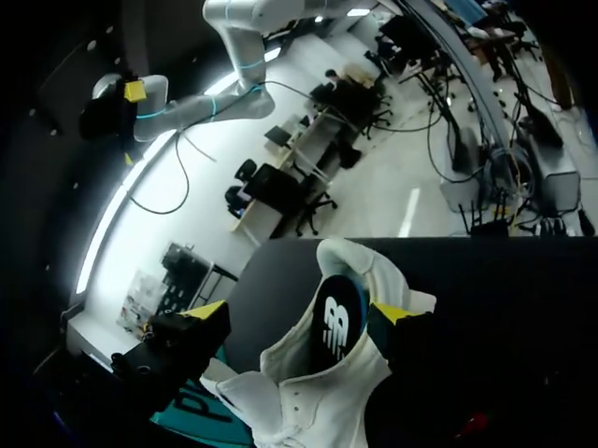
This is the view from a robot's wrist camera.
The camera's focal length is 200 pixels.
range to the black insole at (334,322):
0.152 meters
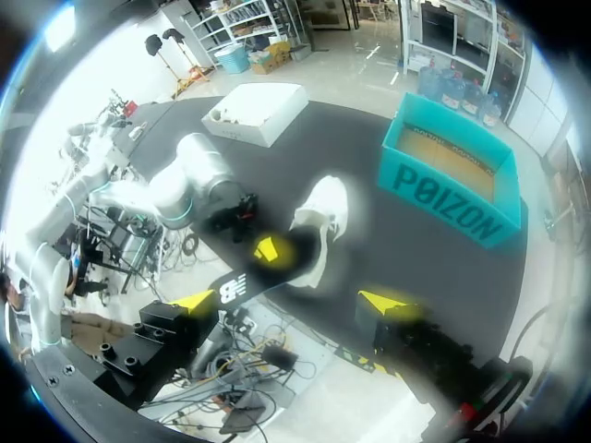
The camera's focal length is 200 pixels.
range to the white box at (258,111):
0.615 meters
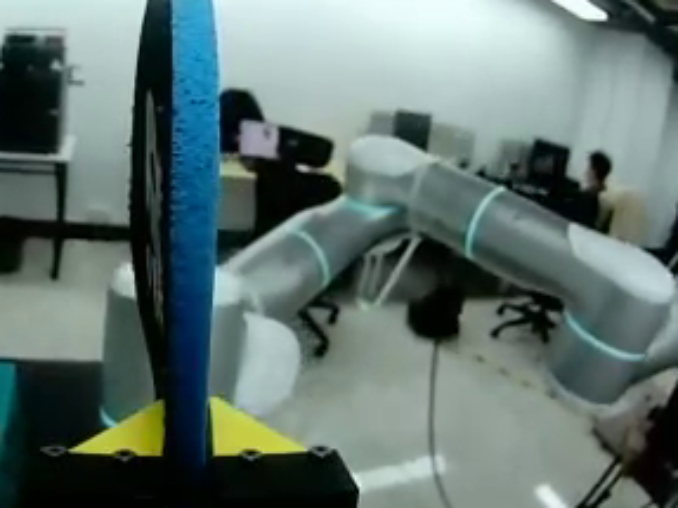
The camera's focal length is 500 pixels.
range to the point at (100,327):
2.261 meters
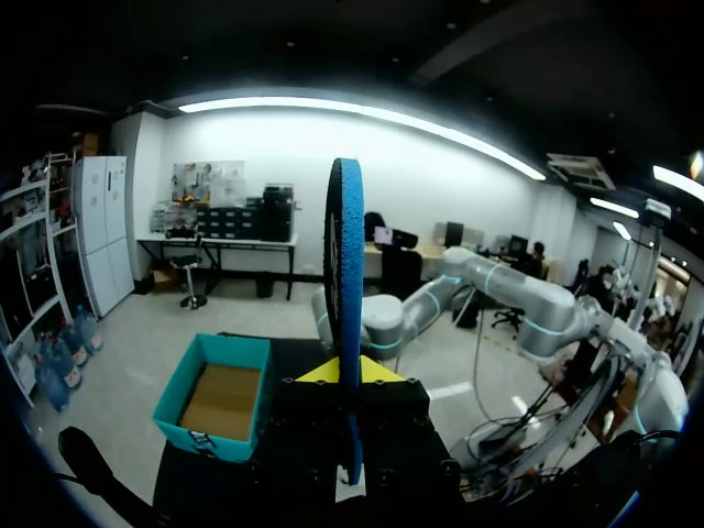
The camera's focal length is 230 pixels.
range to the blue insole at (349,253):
0.075 meters
